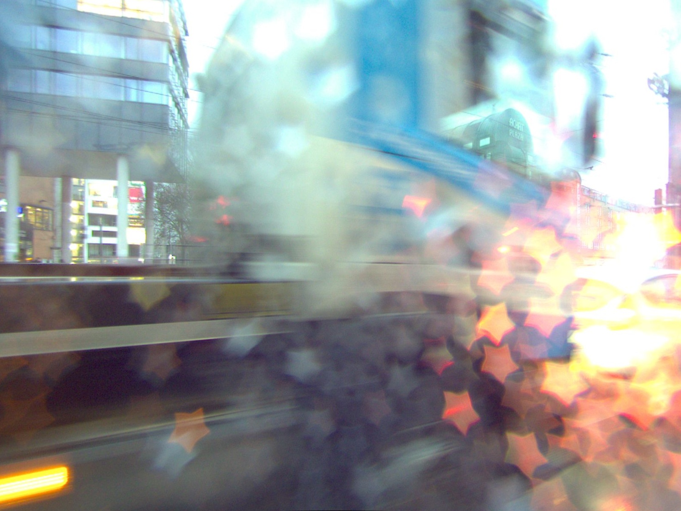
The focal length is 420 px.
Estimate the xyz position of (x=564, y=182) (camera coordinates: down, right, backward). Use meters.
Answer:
(-0.37, 1.19, -2.23)

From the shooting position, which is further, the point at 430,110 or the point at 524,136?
the point at 524,136

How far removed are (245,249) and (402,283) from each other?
26.9 inches

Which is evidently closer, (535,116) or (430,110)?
(430,110)

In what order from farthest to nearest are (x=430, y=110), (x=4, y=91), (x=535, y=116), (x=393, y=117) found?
(x=4, y=91) → (x=535, y=116) → (x=430, y=110) → (x=393, y=117)

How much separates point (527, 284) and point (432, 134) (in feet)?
3.01

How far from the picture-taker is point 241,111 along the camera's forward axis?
1.82 m

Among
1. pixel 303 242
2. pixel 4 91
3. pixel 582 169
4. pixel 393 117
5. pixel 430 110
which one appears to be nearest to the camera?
pixel 303 242

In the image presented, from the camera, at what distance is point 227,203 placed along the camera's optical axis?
7.03ft

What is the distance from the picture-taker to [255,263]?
5.29 feet

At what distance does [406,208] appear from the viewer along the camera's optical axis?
158cm

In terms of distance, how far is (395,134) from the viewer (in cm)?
151

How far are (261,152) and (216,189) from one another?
59 centimetres

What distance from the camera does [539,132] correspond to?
229 cm

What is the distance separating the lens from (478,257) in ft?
6.24

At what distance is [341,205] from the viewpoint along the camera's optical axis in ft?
4.38

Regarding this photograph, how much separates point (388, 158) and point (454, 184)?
0.34 m

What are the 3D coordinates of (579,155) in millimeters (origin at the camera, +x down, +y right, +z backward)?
(-463, 1153, -2032)

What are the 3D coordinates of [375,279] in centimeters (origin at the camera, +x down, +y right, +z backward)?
(9, 13, -154)

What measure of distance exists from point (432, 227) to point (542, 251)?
0.87 metres

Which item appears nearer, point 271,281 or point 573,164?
point 271,281

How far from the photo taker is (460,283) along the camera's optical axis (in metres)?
1.82

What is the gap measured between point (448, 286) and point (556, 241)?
2.77 feet
